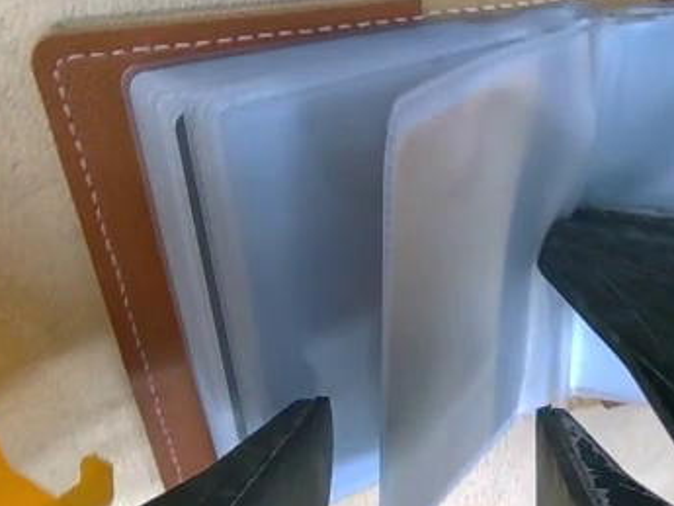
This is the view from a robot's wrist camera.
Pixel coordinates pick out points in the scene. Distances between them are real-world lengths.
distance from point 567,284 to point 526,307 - 11 millimetres
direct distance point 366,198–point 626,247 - 47 millimetres
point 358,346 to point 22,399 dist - 63 millimetres
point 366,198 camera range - 143 millimetres
